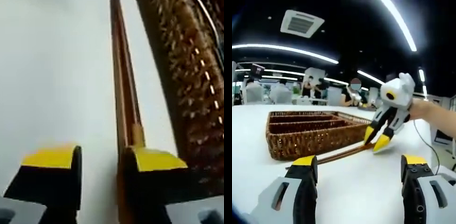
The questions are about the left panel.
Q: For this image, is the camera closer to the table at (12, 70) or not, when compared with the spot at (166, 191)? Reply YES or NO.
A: NO
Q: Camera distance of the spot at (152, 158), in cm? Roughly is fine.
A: ~10cm
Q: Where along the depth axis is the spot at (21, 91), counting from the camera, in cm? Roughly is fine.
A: ~16cm
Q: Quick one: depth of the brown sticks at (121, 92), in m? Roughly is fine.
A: ~0.18m
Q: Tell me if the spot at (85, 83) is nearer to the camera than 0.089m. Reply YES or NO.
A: NO
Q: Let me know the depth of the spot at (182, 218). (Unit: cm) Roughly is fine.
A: ~6cm
